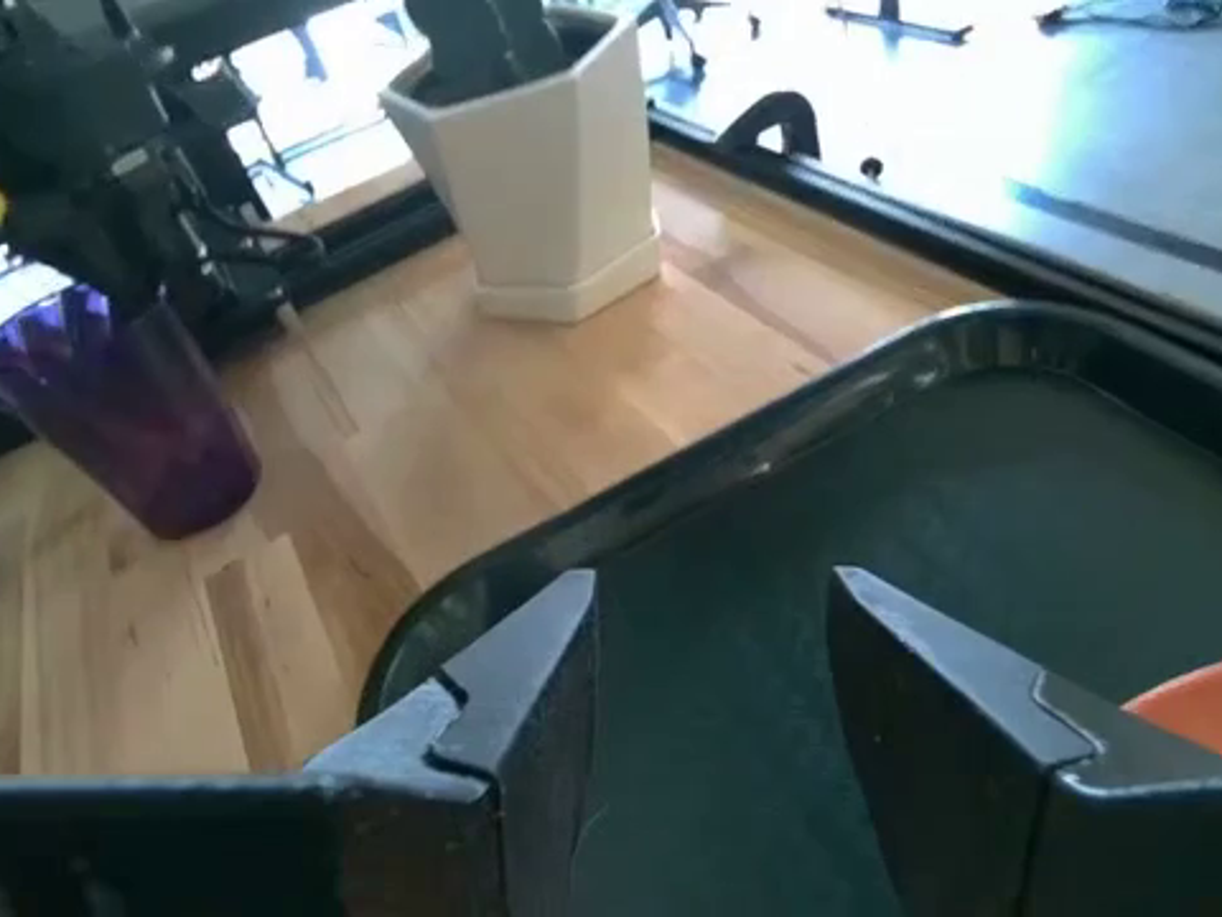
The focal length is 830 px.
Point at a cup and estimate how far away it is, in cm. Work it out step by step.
Location: (105, 380)
Edge pixels: (77, 465), (187, 335)
Apparent size = √((187 − 77)² + (465 − 335)²) = 170 px
Actual size ≈ 7.9 cm
Depth = focal length × actual size ÷ apparent size = 830 × 7.9 ÷ 170 = 38.6 cm
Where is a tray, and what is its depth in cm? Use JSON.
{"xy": [1123, 510], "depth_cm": 31.8}
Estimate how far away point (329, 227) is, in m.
0.619
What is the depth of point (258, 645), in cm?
36.5
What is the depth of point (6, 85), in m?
0.322
